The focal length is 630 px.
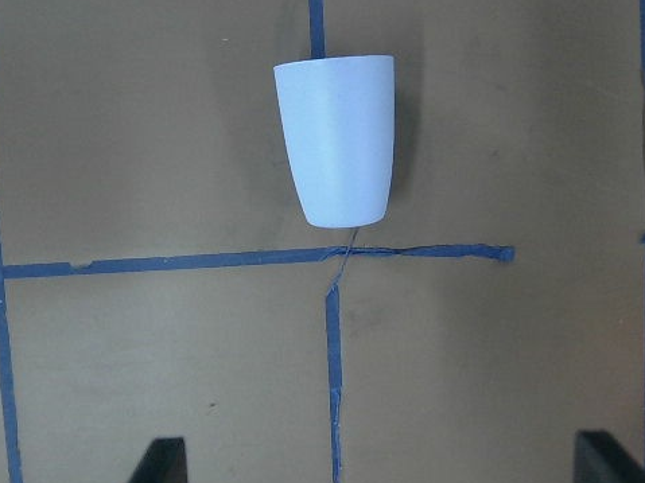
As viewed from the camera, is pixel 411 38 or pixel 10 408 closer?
pixel 411 38

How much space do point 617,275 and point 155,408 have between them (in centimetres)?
35.8

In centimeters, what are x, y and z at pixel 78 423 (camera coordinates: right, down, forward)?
(-18.3, 13.6, 47.4)

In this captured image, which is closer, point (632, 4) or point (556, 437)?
point (632, 4)

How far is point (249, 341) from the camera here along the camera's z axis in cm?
46.8

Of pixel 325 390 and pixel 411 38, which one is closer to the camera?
pixel 411 38

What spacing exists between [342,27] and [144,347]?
10.83 inches

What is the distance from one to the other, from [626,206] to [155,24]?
0.366 metres

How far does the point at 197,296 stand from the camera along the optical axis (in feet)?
1.521

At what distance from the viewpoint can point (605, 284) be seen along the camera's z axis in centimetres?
46.4

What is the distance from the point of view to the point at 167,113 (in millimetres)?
448

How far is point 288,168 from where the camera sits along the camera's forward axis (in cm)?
45.5

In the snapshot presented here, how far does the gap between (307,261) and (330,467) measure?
0.520 ft

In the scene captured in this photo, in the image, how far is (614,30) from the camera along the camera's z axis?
442 millimetres

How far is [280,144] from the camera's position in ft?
1.487

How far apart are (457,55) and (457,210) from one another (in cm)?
11.2

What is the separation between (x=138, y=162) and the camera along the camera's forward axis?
45.2cm

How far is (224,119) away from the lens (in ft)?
1.476

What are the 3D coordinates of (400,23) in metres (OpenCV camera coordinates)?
(0.056, -0.156, 0.442)

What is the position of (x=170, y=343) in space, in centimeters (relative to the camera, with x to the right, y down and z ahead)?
(-11.3, 7.6, 46.7)

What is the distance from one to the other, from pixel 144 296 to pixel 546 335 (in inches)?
11.79
